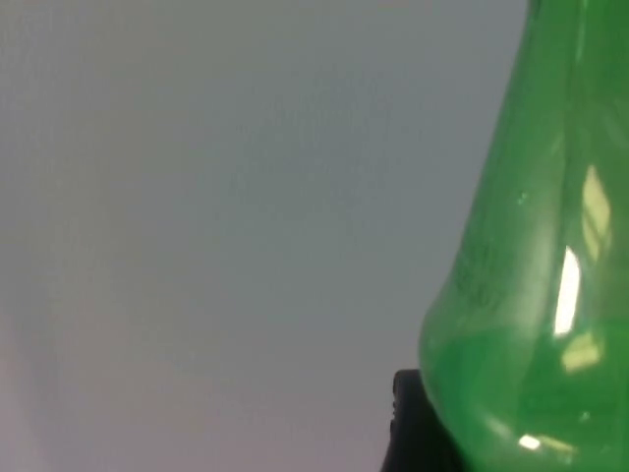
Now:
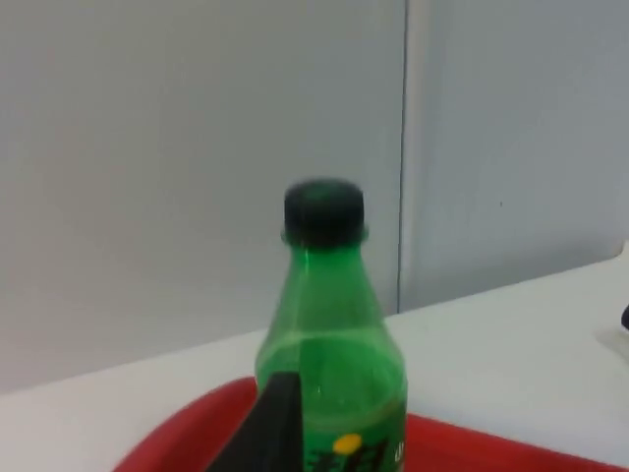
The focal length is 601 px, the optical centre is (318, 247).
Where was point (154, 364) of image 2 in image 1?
out of view
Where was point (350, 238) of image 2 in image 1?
moved
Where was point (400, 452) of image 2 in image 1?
out of view
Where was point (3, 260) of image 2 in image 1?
out of view
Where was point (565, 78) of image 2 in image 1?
out of view
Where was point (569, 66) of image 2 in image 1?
out of view
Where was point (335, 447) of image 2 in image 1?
out of view
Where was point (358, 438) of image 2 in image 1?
out of view
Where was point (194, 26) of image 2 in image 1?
[327, 290]
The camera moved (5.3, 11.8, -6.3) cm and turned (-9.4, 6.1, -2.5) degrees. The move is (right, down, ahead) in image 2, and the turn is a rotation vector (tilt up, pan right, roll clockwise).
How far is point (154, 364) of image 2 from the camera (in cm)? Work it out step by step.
Same point in image 1: out of view, so can't triangulate
Depth by eye ≈ 52.6 cm
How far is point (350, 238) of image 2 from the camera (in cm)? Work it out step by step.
Same point in image 1: it moved, so can't triangulate
Depth by eye ≈ 21.5 cm
